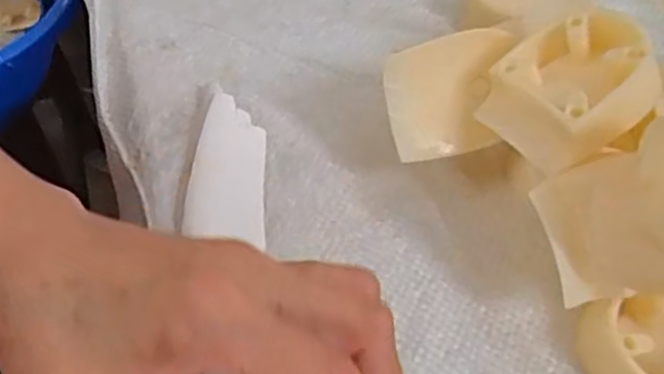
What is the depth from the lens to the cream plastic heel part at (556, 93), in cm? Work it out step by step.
Edges: (501, 139), (642, 32)
True size across the line of sight ≈ 6.9 cm
Size in pixels = sqrt((642 - 501)^2 + (139 - 32)^2) = 177 px
Focal length ≈ 710 px
Depth = focal length * true size / size in pixels = 710 * 6.9 / 177 = 27.7 cm
